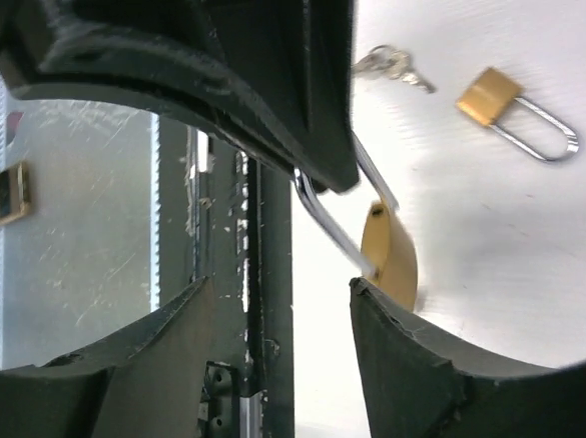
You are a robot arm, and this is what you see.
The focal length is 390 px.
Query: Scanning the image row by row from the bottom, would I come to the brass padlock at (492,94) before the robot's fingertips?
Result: nope
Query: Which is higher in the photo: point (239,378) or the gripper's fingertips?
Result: the gripper's fingertips
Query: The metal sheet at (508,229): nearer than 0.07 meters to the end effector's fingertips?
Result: nope
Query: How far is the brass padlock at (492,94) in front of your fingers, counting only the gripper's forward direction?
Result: about 0.14 meters
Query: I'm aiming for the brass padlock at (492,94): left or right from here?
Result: right
